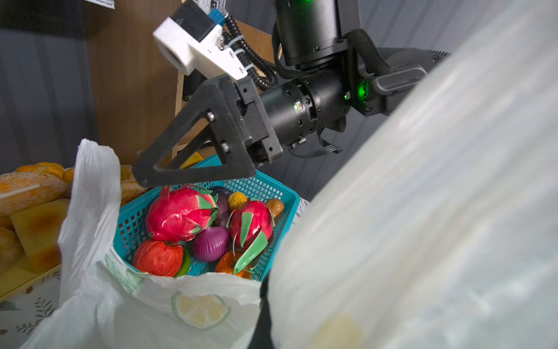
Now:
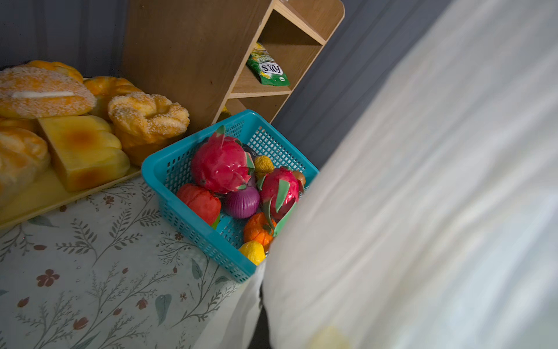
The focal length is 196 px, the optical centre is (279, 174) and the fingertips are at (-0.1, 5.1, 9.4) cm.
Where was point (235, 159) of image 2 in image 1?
[185, 205]
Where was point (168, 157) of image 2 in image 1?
[119, 218]
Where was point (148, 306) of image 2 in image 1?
out of view
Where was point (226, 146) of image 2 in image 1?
[175, 195]
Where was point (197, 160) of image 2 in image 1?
[148, 215]
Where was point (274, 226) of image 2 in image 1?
[236, 263]
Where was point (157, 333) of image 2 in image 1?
out of view
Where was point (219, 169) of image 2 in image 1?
[167, 219]
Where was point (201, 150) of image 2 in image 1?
[153, 204]
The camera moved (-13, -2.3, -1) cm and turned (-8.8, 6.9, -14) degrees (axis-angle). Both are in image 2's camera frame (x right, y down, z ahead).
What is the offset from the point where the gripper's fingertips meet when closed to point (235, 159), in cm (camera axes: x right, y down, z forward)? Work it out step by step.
In image 1: (185, 205)
Lens distortion: small
With the camera's turn undone = (185, 205) rotated by (8.8, -6.9, 14) degrees = (153, 148)
Parallax in x = 153 - 235 = -82 px
Pixels from centre = 153 - 279 = -126 px
Depth = (focal length * move right - pixels from centre * move ahead) / parallax = (196 * (-13) - (-126) * (-1)) / (-82) = (-2548 - 126) / (-82) = -2674 / (-82) = 32.6 cm
Right of the camera ≈ -7.2 cm
Down from the camera ≈ -2.3 cm
From the fingertips = (right, down, depth) - fingertips = (-7.2, -2.3, 32.6) - (-0.1, 5.1, 9.4) = (-7.1, -7.4, 23.2) cm
Between the fingers? no
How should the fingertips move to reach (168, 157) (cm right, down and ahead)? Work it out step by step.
In image 1: (119, 218)
Lens distortion: small
With the camera's turn undone = (119, 218) rotated by (8.8, -6.9, 14) degrees = (74, 144)
Parallax in x = 74 - 168 = -94 px
Pixels from centre = 74 - 279 = -205 px
Depth = (focal length * move right - pixels from centre * move ahead) / parallax = (196 * (-13) - (-205) * (-1)) / (-94) = (-2548 - 205) / (-94) = -2753 / (-94) = 29.3 cm
Right of the camera = (x - centre x) * depth / focal length = (168 - 279) * 29.3 / 196 = -16.6 cm
Down from the camera = (y - centre y) * depth / focal length = (157 - 174) * 29.3 / 196 = -2.5 cm
From the fingertips = (right, down, depth) - fingertips = (-16.6, -2.5, 29.3) - (-0.1, 5.1, 9.4) = (-16.5, -7.6, 19.9) cm
Between the fingers? no
